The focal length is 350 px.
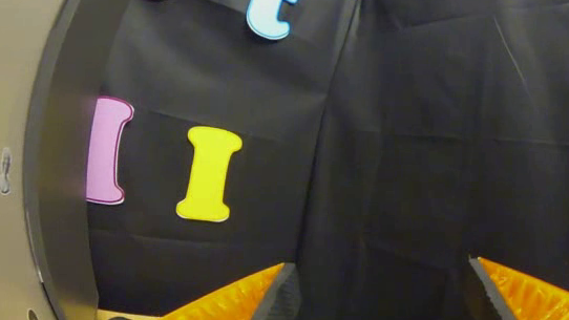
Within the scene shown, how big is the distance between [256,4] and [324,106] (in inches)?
17.71

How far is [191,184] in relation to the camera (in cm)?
96.3

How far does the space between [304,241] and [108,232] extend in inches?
24.61

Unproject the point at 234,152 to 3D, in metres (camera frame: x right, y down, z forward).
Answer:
(-0.150, -0.022, 1.009)

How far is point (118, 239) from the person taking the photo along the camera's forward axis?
874 mm

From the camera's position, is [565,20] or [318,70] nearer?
[565,20]

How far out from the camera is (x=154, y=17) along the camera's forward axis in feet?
2.71

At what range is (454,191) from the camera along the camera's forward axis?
0.73 metres

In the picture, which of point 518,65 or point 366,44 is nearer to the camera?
point 518,65

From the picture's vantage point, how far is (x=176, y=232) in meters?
0.96

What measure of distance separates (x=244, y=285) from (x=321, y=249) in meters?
0.99

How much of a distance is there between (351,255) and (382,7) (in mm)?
945

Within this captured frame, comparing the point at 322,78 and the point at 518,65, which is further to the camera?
the point at 322,78

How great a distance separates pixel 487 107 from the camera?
2.205 feet

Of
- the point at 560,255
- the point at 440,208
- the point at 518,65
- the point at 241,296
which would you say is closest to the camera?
the point at 241,296

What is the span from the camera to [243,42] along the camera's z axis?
972 mm

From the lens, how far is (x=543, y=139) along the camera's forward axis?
54.8 centimetres

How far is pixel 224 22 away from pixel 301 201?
685 millimetres

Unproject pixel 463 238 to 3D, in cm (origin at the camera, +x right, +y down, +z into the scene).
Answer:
(40.1, 22.4, 69.4)

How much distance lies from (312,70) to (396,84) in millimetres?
298

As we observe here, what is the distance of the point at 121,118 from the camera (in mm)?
835

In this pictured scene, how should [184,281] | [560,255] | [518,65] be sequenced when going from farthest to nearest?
1. [184,281]
2. [518,65]
3. [560,255]

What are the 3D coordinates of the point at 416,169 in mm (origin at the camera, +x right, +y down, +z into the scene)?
(340, 33, 834)
